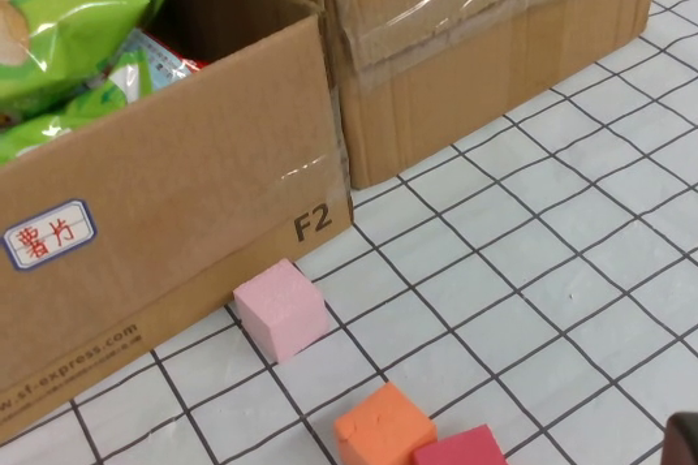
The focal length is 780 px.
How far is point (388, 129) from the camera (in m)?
0.51
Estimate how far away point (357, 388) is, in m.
0.43
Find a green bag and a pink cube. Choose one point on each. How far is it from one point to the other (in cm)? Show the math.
Green bag: pixel (73, 3), depth ≈ 36.3 cm
Pink cube: pixel (281, 309), depth ≈ 42.9 cm
Difference across the image ≈ 16.6 cm
Depth difference = 42.9 − 36.3 = 6.6 cm
Total distance = √(difference across the image² + depth difference²) = √(16.6² + 6.6²) = 17.9 cm
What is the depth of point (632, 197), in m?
0.51
